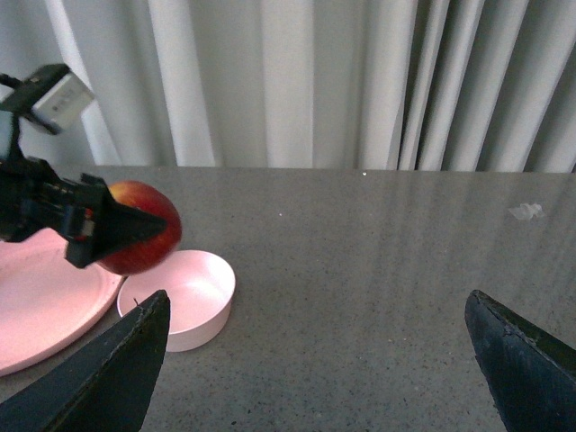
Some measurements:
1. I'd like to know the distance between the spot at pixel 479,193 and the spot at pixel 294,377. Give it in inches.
I'd say 19.6 in.
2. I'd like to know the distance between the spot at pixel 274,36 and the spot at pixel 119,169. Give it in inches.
I'd say 16.2 in.
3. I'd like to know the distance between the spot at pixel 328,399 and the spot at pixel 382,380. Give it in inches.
I'd say 2.3 in.
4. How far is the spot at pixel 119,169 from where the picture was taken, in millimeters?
It's about 737 mm away.
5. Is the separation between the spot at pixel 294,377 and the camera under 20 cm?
No.
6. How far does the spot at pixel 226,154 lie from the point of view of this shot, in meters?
0.752 m, roughly.
